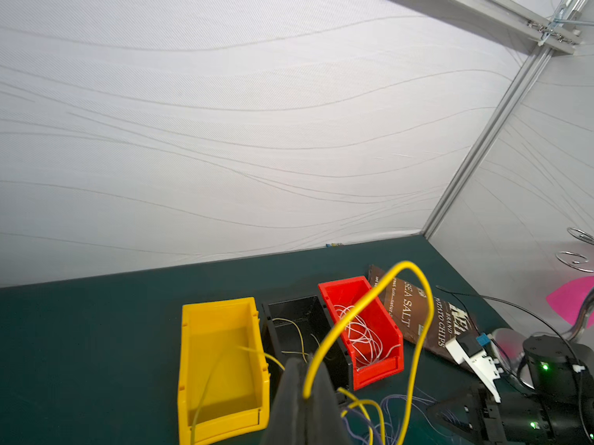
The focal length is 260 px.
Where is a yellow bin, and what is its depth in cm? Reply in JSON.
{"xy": [220, 325], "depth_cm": 48.4}
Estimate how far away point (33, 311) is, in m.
0.446
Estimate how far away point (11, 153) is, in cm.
36.7
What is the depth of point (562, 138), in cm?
61.6
